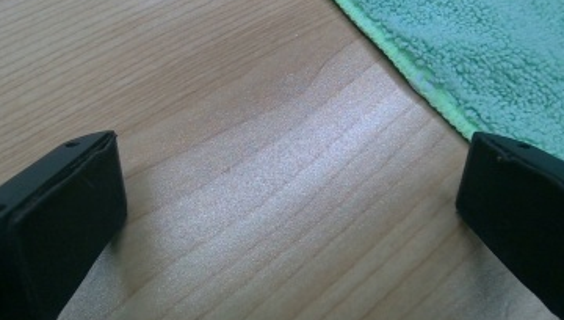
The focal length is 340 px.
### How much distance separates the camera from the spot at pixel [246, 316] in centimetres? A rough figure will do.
approximately 9 cm

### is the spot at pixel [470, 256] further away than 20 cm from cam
no

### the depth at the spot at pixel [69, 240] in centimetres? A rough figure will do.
approximately 6 cm

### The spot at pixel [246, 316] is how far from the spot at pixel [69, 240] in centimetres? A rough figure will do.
approximately 5 cm

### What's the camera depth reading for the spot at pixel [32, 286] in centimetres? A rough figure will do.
approximately 6 cm

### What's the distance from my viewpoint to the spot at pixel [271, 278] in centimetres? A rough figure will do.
approximately 9 cm

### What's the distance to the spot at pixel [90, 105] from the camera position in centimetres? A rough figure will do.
approximately 11 cm

